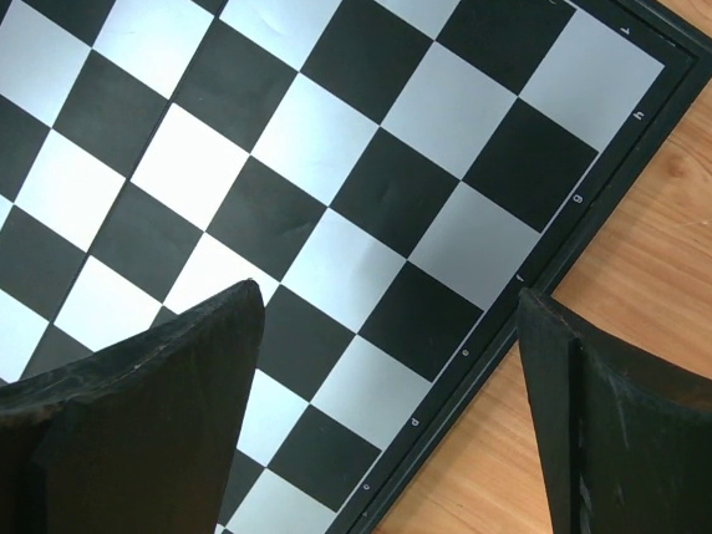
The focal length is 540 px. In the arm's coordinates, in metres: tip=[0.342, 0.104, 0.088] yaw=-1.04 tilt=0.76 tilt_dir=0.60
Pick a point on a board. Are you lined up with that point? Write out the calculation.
Board: at (350, 120)
Going straight down, the gripper lands at: (404, 264)
Offset right in the image ≈ -0.019 m
Offset up in the image ≈ 0.053 m
Image right, in the arm's axes = (cos(yaw), sin(yaw)) = (cos(-1.04), sin(-1.04)) = (0.506, -0.862)
Image up, in the arm's axes = (-sin(yaw), cos(yaw)) = (0.862, 0.506)
Move = offset right · image right + offset up · image up = -0.019 · (0.506, -0.862) + 0.053 · (0.862, 0.506) = (0.036, 0.043) m
Target = tip + move = (0.342, 0.104) + (0.036, 0.043) = (0.378, 0.147) m
Length of the move = √(0.036² + 0.043²) = 0.056 m
Lined up (within 0.02 m)? 0.056 ≥ 0.02, so no
